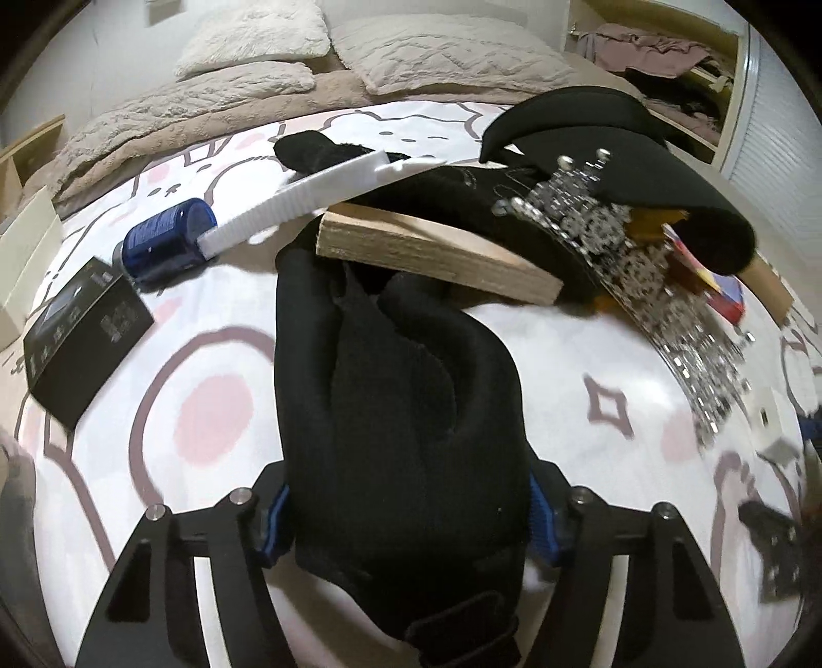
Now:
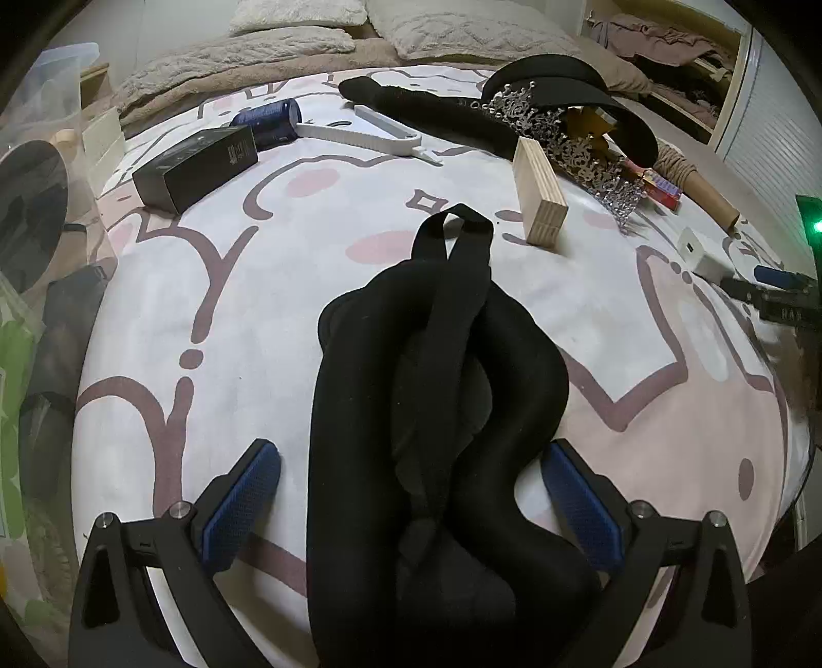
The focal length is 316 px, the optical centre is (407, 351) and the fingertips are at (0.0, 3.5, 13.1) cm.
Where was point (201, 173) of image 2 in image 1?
[74, 371]
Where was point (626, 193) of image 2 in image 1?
[714, 367]
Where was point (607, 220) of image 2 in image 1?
[685, 430]
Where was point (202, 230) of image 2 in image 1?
[91, 490]
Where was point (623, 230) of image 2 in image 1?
[702, 442]
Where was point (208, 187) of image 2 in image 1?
[93, 386]
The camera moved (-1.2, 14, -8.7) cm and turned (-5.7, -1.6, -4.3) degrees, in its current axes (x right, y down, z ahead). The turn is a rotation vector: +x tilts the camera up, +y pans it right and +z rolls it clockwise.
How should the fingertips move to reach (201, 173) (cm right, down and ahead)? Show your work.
Same point in image 1: (74, 371)
Lens distortion: too large to triangulate
Depth ≈ 19.6 cm
Right of the camera ≈ -17.8 cm
Down from the camera ≈ -15.3 cm
From the fingertips = (right, down, depth) - fingertips = (-17.8, -15.3, 19.6) - (0.0, 3.5, 13.1) = (-17.8, -18.8, 6.5) cm
Is that point where the fingertips would close? no
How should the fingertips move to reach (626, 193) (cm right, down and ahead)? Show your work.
Same point in image 1: (714, 367)
Lens distortion: too large to triangulate
Depth ≈ 19.4 cm
Right of the camera ≈ 18.5 cm
Down from the camera ≈ -13.3 cm
From the fingertips = (right, down, depth) - fingertips = (18.5, -13.3, 19.4) - (0.0, 3.5, 13.1) = (18.5, -16.8, 6.3) cm
Is that point where the fingertips would close? no
